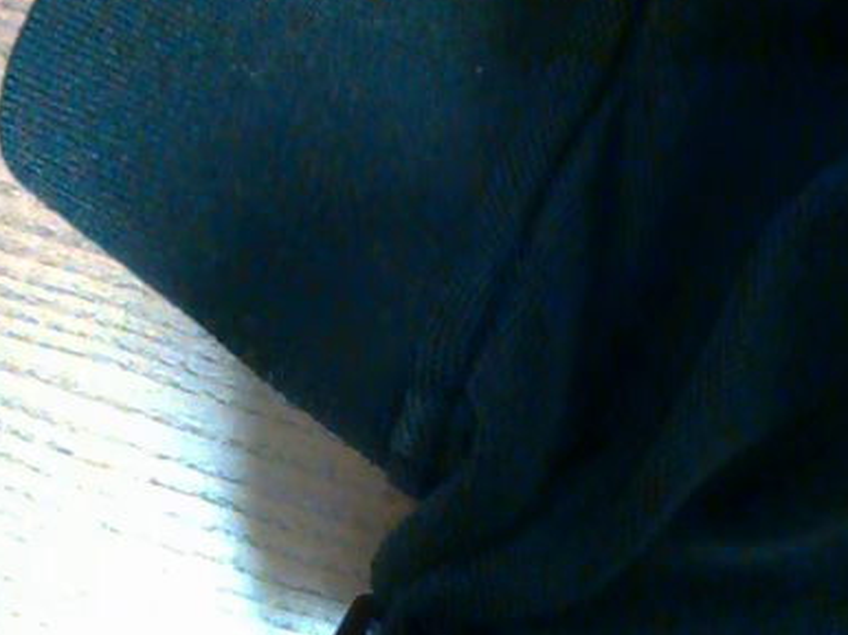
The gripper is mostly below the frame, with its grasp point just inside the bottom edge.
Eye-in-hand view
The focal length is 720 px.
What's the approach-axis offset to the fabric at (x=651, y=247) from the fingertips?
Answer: around 18 mm
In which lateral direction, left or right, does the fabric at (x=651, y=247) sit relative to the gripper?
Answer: right
